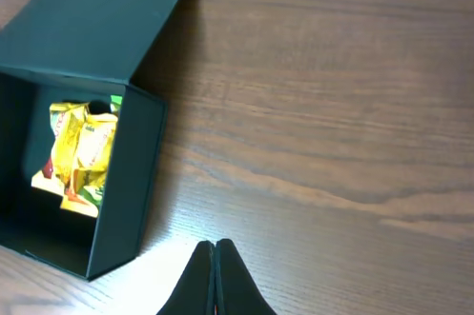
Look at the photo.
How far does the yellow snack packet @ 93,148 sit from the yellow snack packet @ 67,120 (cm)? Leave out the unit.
6
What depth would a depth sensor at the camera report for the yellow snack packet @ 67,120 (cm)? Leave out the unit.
35
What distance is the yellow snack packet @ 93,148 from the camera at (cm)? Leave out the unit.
33
